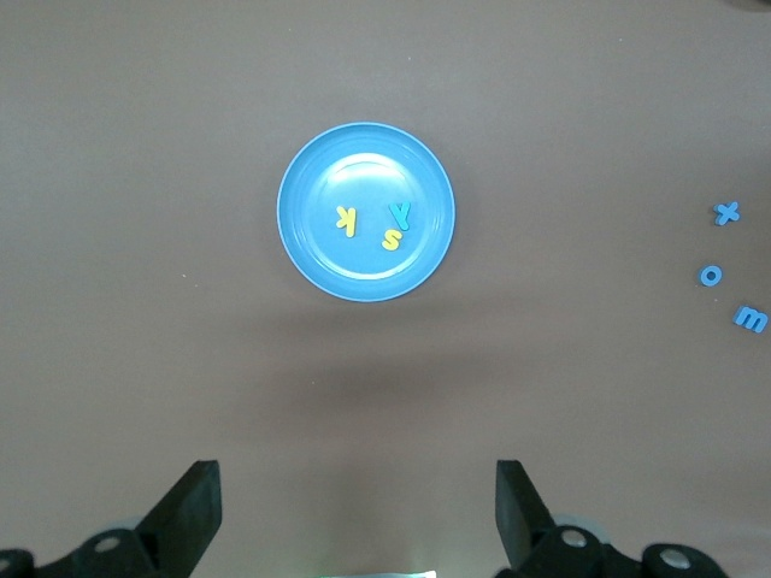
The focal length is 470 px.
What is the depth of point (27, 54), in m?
0.50
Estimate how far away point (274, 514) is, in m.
0.62
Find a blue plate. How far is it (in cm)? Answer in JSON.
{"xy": [365, 211], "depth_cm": 53.6}
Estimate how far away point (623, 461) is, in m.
0.61
